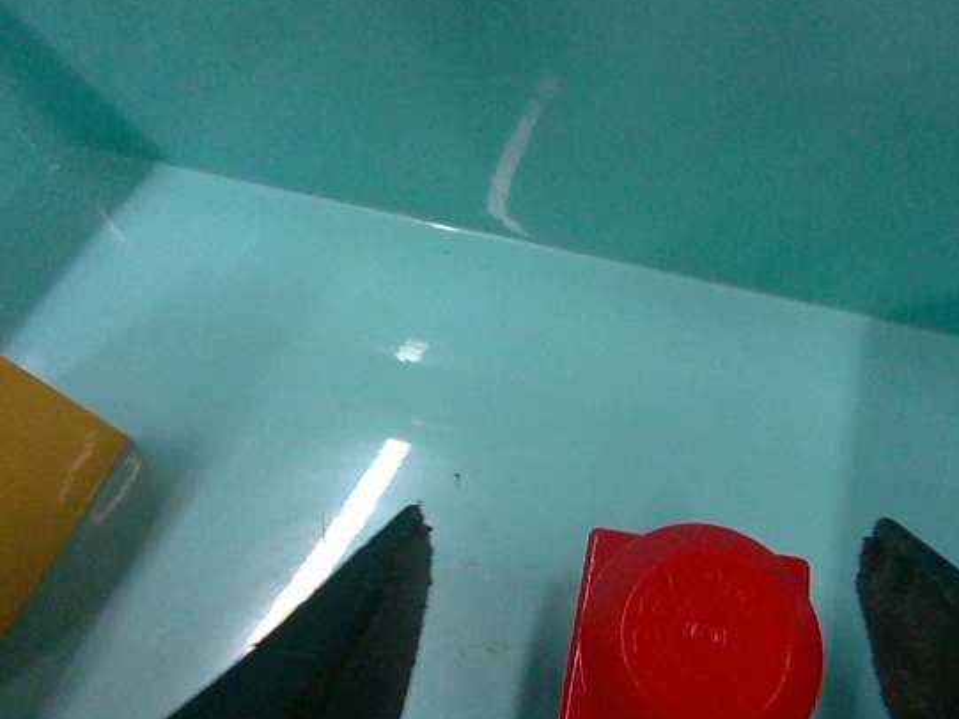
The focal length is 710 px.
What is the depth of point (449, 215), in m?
0.18
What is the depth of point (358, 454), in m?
0.15
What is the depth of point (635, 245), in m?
0.17
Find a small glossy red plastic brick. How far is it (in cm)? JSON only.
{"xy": [692, 657], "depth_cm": 7.8}
